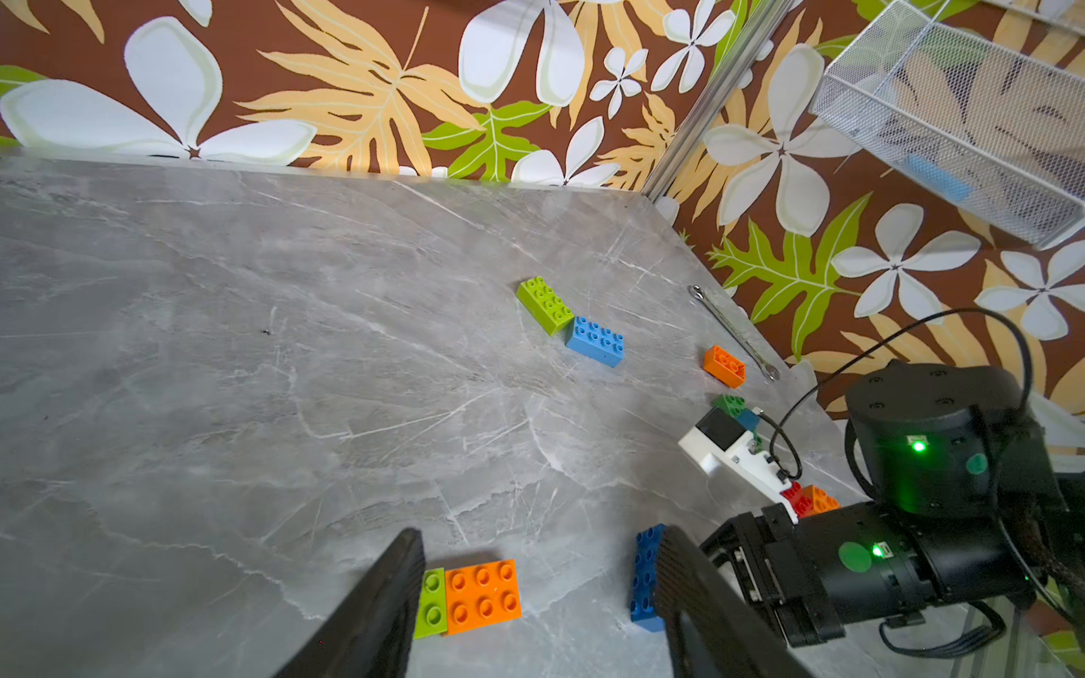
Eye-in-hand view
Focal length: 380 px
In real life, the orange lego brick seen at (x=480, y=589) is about 46 mm long.
